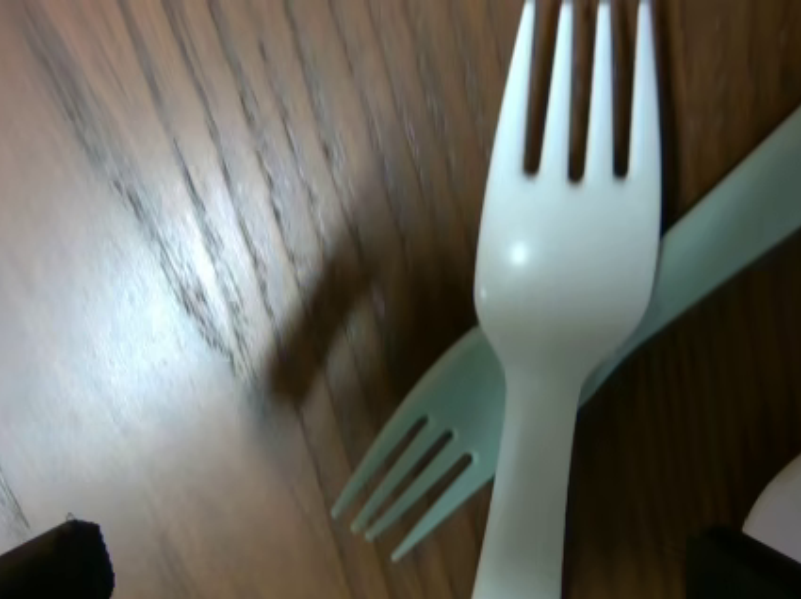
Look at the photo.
Prompt: Would the white fork at <547, 358> be on the right or left hand side of a person facing the camera head-on?
A. right
B. left
Response: B. left

Prompt: With sorted(objs, key=lambda o: o.x), would the white fork at <547, 358> appear before or after a detection at the image's centre column?
A. after
B. before
Response: A. after

